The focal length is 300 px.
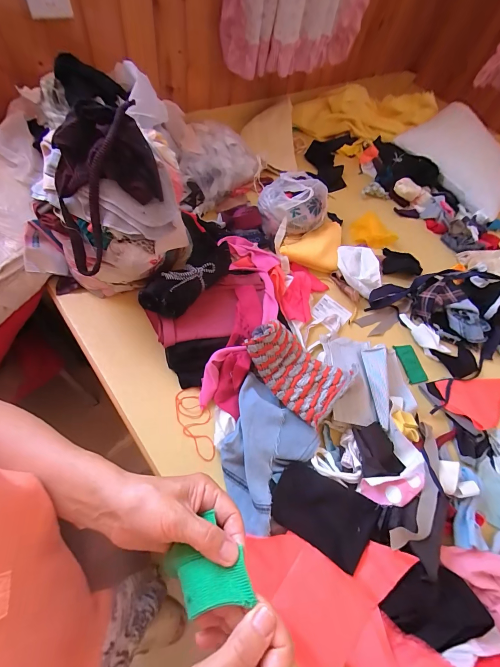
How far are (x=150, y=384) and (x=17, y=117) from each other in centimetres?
75.4

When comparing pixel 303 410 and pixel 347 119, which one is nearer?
pixel 303 410

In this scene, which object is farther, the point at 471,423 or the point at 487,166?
the point at 487,166

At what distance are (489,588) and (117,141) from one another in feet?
3.251

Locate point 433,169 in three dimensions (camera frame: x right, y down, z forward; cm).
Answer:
(66.5, -59.3, 107.6)

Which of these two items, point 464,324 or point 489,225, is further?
point 489,225

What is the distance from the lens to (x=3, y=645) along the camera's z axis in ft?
0.575

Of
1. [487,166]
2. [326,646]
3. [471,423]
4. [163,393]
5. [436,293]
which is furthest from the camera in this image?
[487,166]

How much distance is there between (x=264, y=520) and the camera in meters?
0.499

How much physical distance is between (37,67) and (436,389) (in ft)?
4.282

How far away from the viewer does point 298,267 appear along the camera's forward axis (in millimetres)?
867

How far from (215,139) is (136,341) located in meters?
0.854

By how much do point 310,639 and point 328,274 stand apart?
2.545 feet

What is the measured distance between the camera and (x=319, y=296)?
32.65 inches

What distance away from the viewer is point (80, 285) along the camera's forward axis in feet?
2.329

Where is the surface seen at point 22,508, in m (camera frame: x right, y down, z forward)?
(-0.169, 0.130, 0.220)

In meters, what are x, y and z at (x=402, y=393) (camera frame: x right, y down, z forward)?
(0.351, 0.139, 0.683)

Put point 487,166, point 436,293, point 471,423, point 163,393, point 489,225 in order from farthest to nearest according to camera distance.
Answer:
point 487,166
point 489,225
point 163,393
point 436,293
point 471,423

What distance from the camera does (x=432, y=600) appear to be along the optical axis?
1.568 ft

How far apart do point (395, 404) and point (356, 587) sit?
344 mm

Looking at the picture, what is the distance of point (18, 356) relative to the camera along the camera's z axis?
75.6 centimetres

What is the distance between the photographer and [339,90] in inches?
50.99

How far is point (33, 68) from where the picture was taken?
0.788m
